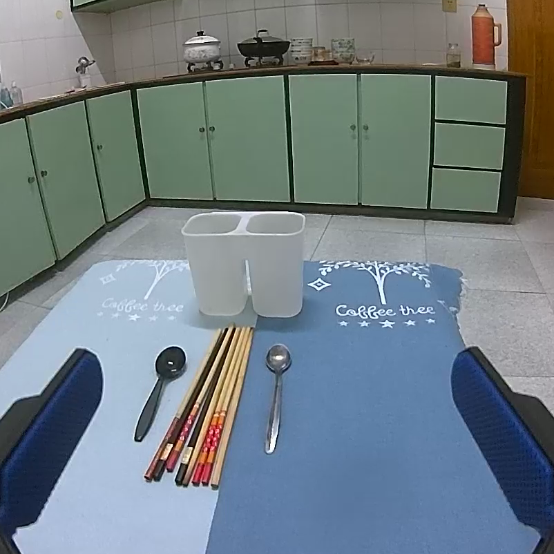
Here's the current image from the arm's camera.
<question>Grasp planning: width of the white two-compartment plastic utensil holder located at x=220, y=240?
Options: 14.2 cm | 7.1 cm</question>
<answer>14.2 cm</answer>
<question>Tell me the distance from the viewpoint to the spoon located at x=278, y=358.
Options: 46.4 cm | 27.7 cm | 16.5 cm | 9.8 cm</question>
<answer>46.4 cm</answer>
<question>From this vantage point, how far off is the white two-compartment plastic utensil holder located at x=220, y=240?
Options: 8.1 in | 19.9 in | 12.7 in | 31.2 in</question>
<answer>19.9 in</answer>
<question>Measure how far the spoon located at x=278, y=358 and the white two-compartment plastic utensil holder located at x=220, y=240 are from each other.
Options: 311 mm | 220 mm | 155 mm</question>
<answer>155 mm</answer>
